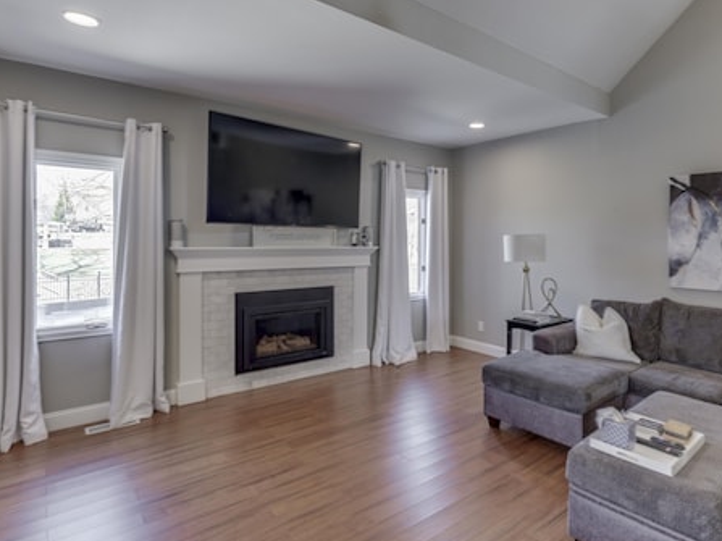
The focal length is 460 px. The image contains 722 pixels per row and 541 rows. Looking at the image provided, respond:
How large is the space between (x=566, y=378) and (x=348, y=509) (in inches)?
62.9

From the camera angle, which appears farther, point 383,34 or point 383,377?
point 383,377

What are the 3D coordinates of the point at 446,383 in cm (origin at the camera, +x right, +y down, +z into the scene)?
(86, 110, 447)

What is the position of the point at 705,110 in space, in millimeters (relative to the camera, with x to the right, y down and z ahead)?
(2809, -1304, 3371)

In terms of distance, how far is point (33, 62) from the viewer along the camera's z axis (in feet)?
11.1

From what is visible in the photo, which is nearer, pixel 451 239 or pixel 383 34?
pixel 383 34

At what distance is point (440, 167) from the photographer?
5661 mm

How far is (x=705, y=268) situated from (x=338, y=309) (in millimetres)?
3417

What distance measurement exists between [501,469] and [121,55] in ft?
11.8

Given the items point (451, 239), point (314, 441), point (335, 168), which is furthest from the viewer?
point (451, 239)

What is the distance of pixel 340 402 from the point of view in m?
4.04

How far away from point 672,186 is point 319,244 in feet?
10.9

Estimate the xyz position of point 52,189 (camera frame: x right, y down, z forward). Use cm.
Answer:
(-221, -60, 367)

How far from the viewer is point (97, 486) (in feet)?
9.32

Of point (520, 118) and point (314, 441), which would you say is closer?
point (314, 441)

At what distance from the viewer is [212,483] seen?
281cm

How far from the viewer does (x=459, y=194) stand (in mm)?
5750

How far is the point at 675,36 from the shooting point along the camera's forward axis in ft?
11.4

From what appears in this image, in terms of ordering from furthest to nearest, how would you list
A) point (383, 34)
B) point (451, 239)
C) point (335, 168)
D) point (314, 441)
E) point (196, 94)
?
point (451, 239) → point (335, 168) → point (196, 94) → point (314, 441) → point (383, 34)

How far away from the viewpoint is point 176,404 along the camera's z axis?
410 cm

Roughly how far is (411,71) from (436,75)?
194mm

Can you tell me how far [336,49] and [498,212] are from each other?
10.0ft

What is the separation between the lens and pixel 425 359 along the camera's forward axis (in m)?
5.38
